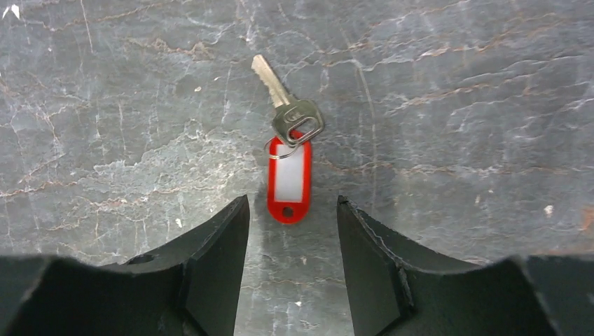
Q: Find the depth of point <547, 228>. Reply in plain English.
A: Looks like 147 mm.
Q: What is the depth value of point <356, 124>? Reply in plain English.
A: It's 156 mm away.
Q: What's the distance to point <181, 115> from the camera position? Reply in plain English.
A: Around 167 mm.
